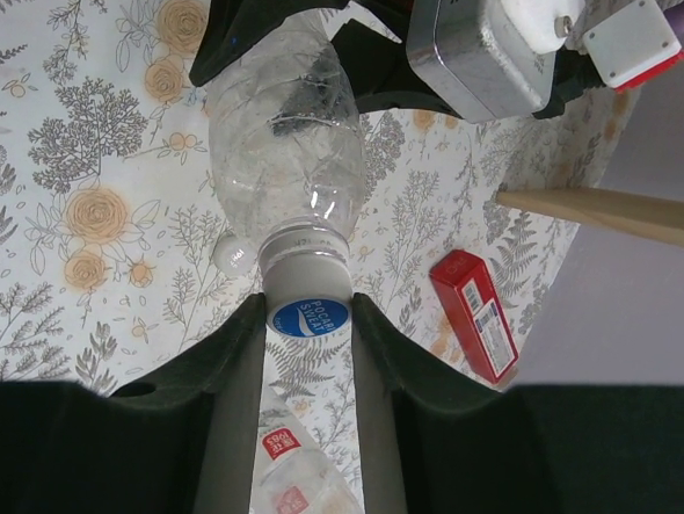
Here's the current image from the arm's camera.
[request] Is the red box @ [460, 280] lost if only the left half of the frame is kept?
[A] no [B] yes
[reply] [B]
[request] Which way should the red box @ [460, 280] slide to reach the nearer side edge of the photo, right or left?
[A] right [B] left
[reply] [A]
